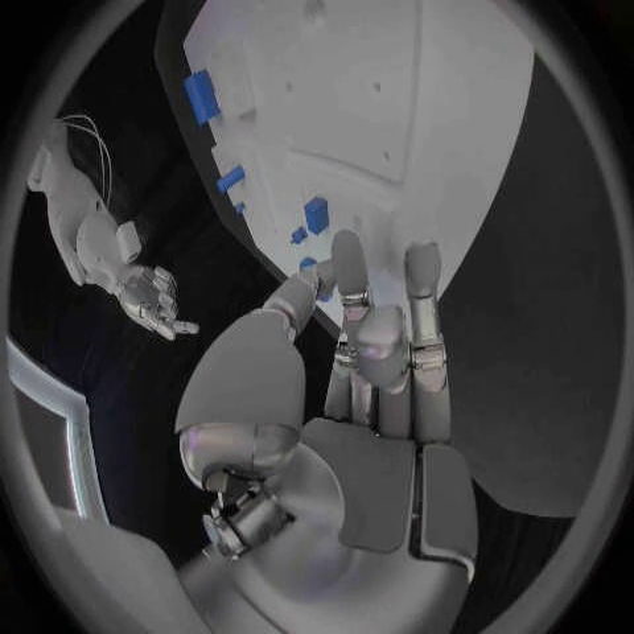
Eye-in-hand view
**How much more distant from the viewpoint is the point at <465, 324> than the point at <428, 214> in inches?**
1.4 in

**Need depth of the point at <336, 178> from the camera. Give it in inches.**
4.9 in

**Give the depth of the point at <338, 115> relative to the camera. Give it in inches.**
3.4 in

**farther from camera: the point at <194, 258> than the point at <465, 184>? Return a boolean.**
true

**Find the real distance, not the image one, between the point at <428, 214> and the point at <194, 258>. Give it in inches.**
47.4 in

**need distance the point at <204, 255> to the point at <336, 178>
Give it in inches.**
42.8 in

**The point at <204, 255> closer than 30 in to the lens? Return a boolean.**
false

